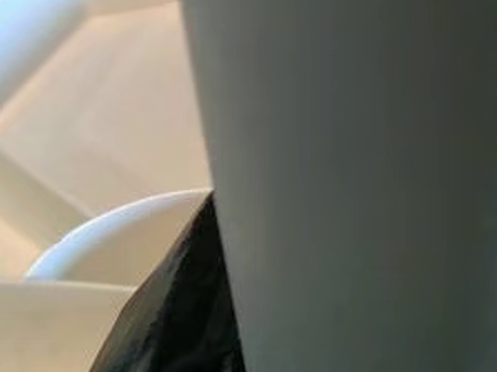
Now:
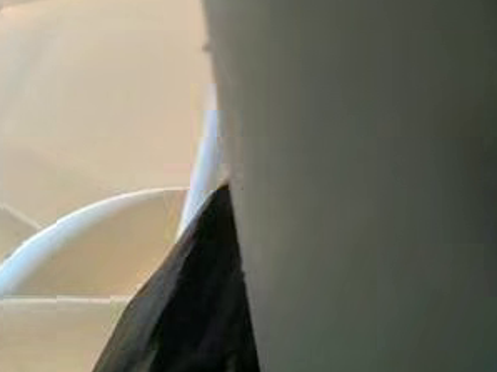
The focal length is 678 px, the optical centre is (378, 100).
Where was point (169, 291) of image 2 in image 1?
on the gripper
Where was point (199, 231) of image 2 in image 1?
on the gripper
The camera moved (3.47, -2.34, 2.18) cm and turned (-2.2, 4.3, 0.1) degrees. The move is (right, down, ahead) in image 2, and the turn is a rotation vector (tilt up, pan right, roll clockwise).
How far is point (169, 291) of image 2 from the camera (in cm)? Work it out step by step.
In image 1: it moves with the camera, so can't triangulate
Estimated depth ≈ 6.5 cm
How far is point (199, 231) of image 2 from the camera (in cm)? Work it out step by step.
In image 1: it moves with the camera, so can't triangulate
Estimated depth ≈ 7.2 cm
